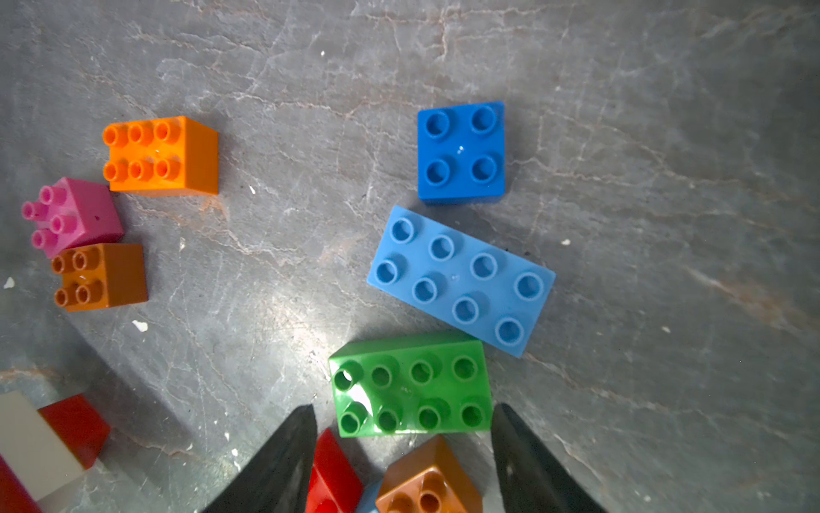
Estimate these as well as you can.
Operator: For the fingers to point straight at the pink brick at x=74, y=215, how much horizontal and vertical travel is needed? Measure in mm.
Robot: left by 177, up by 37
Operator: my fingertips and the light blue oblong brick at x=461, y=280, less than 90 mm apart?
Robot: Yes.
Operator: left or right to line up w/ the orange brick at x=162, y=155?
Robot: left
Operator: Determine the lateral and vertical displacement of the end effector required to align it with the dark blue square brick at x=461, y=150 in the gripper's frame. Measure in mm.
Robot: right by 21, up by 73
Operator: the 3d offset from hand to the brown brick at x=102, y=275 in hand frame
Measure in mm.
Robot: left by 157, up by 13, forward by 65
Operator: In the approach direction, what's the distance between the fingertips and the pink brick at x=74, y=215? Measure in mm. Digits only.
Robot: 82
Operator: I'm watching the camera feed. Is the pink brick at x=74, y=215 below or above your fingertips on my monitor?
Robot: Above.
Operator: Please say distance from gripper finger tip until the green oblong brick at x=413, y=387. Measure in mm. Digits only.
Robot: 16
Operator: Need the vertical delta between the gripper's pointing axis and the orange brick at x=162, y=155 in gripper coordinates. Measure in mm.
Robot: up by 66
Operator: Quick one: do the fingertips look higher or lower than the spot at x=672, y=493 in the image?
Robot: Higher.
